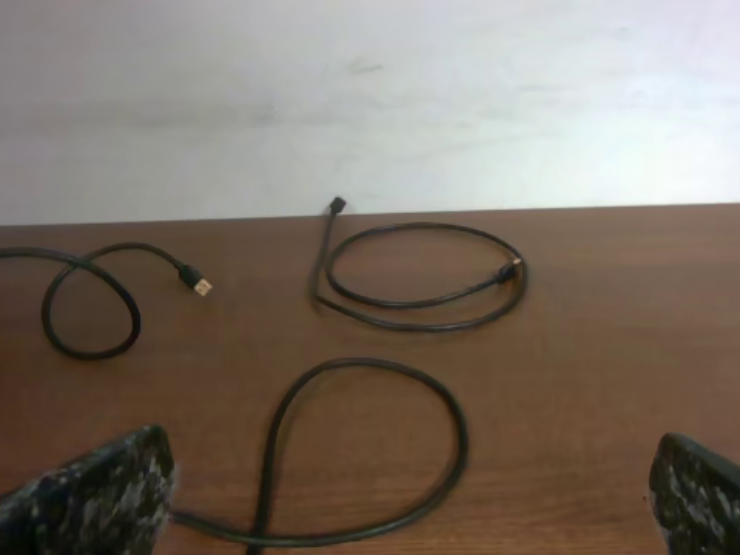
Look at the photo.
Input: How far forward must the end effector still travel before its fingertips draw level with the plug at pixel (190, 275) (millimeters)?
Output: 348 mm
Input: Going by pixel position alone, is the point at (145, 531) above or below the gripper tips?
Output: Below
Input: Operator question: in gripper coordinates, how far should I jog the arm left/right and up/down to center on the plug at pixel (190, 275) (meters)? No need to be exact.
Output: Left by 0.22 m, down by 0.13 m
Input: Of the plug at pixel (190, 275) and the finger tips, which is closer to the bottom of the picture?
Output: The finger tips
